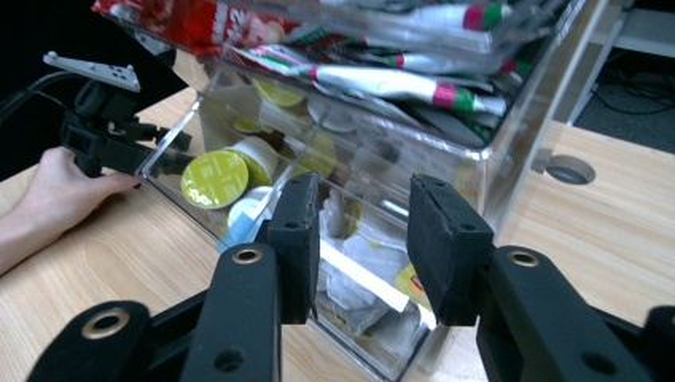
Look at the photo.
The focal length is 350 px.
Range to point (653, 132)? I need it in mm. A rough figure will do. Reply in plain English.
Along the camera's viewing axis, point (653, 132) is 1406 mm out.
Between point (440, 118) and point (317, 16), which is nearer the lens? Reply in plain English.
Between point (317, 16) and point (440, 118), the one that comes first in depth is point (440, 118).
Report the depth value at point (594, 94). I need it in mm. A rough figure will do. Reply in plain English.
Seen from the camera, point (594, 94) lies at a depth of 1621 mm.
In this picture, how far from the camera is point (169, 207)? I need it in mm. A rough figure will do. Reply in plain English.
Point (169, 207) appears at a camera distance of 376 mm.
